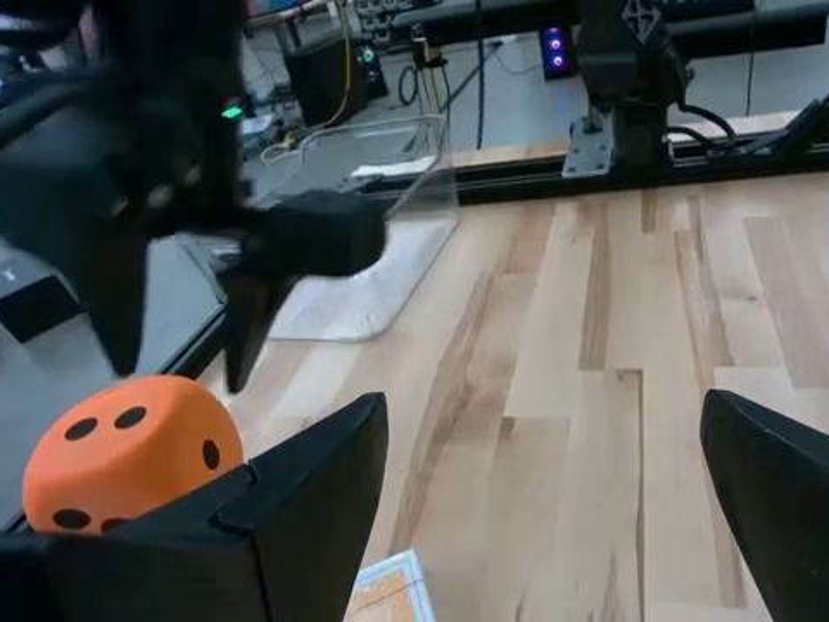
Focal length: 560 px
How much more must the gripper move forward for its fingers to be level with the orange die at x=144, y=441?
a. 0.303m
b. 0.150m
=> b
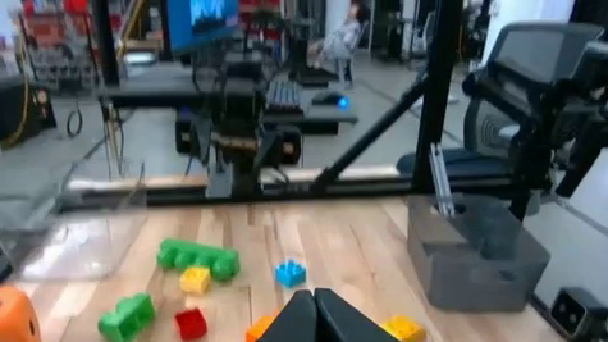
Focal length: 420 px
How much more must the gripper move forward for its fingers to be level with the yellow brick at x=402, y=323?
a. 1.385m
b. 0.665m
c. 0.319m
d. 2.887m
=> c
